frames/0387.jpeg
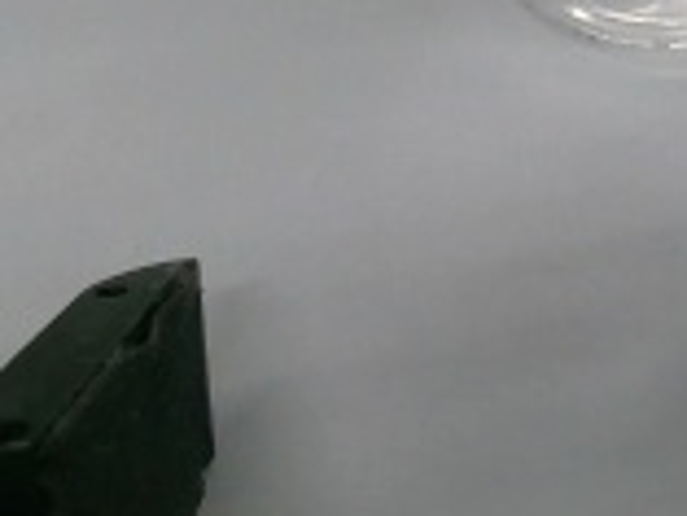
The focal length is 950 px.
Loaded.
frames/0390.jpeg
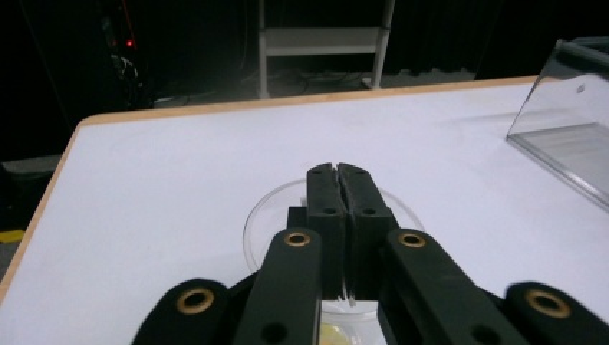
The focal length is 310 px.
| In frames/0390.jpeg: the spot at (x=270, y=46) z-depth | 67.6 in |
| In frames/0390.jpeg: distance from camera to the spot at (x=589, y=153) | 11.3 in |
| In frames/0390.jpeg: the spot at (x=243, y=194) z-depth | 10.6 in |
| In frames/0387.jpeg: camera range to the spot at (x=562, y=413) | 4.2 in |
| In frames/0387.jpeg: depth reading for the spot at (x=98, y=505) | 2.7 in |
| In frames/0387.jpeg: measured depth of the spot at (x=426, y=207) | 4.8 in |
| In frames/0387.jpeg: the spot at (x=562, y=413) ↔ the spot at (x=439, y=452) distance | 0.6 in |
